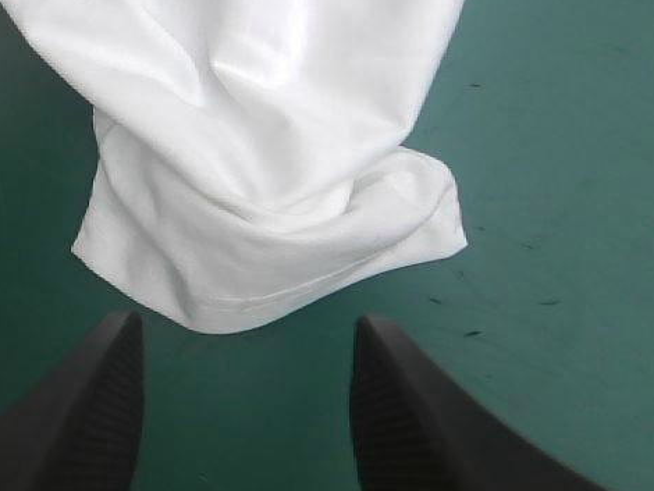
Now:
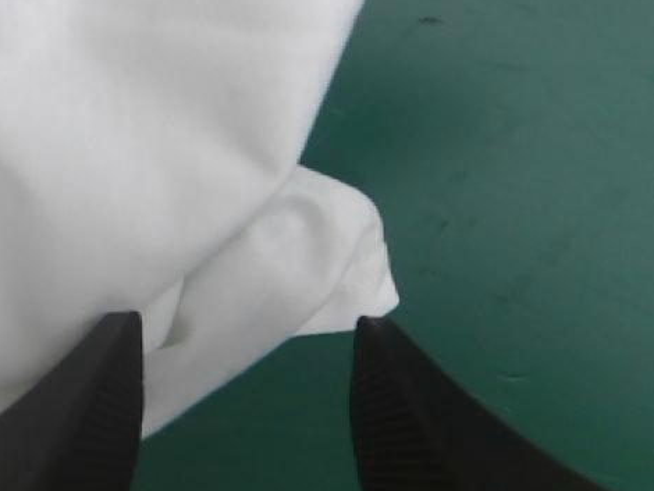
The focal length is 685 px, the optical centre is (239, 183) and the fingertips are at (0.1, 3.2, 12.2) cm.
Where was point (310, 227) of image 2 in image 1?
[418, 179]
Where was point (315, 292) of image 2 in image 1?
[421, 211]
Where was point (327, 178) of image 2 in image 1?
[424, 154]
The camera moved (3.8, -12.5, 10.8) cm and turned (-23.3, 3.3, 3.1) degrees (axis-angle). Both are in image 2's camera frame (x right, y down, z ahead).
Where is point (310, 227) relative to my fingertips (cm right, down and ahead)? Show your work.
Same point in image 1: (418, 179)
Lens distortion: small
With the camera's turn undone = (418, 179) rotated by (23.3, -3.3, -3.1) degrees = (382, -124)
Disparity in y = -124 - 227 = -351 px
Pixels from centre = -124 - 183 = -307 px
Depth = (focal length * move down - pixels from centre * move ahead) / disparity = (685 * (-12.5) - (-307) * 10.8) / (-351) = (-8562.5 - (-3315.6)) / (-351) = -5246.9 / (-351) = 14.9 cm
Right of the camera = (x - centre x) * depth / focal length = (310 - 239) * 14.9 / 685 = 1.5 cm
Down from the camera = (y - centre y) * depth / focal length = (227 - 183) * 14.9 / 685 = 1.0 cm
Offset = (right, down, depth) - fingertips = (1.5, 1.0, 14.9) - (0.1, 3.2, 12.2) = (1.4, -2.2, 2.7) cm
Would the fingertips close on that exact spot? no
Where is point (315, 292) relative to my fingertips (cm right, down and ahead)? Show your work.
Same point in image 1: (421, 211)
Lens distortion: small
With the camera's turn undone = (421, 211) rotated by (23.3, -3.3, -3.1) degrees = (384, -87)
Disparity in y = -87 - 292 = -379 px
Pixels from centre = -87 - 183 = -270 px
Depth = (focal length * move down - pixels from centre * move ahead) / disparity = (685 * (-12.5) - (-270) * 10.8) / (-379) = (-8562.5 - (-2916)) / (-379) = -5646.5 / (-379) = 14.9 cm
Right of the camera = (x - centre x) * depth / focal length = (315 - 239) * 14.9 / 685 = 1.7 cm
Down from the camera = (y - centre y) * depth / focal length = (292 - 183) * 14.9 / 685 = 2.4 cm
Offset = (right, down, depth) - fingertips = (1.7, 2.4, 14.9) - (0.1, 3.2, 12.2) = (1.6, -0.8, 2.7) cm
Would the fingertips close on that exact spot? no
